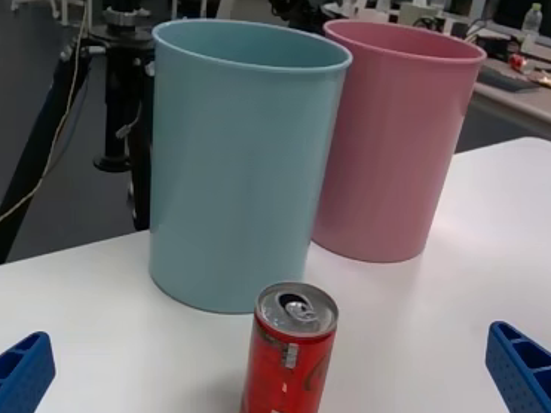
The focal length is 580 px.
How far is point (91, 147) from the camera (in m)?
2.875
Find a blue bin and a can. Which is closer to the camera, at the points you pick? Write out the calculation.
Blue bin: pixel (239, 164), depth ≈ 44.2 cm
Can: pixel (288, 369), depth ≈ 34.9 cm
Depths: 34.9 < 44.2
Closer: can
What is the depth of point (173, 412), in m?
0.402
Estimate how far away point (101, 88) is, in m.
3.704
